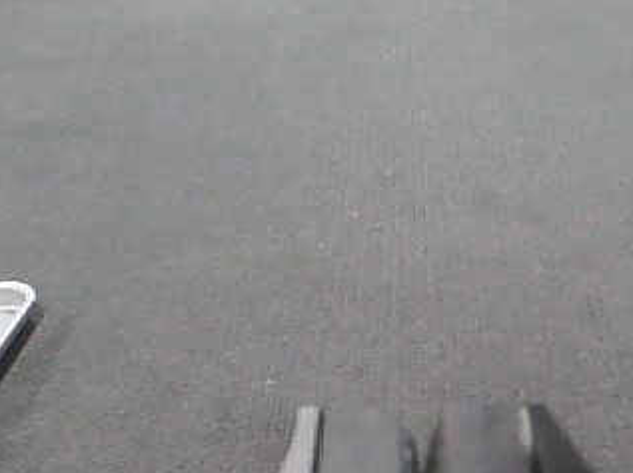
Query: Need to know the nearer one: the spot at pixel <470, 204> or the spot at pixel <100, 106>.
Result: Measured from the camera, the closer of the spot at pixel <470, 204> and the spot at pixel <100, 106> is the spot at pixel <470, 204>.
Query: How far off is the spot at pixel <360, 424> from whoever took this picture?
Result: The distance between the lens and the spot at pixel <360, 424> is 10.4 centimeters.
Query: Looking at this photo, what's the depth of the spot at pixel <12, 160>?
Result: Relative to the camera, the spot at pixel <12, 160> sits at a depth of 57.1 centimeters.
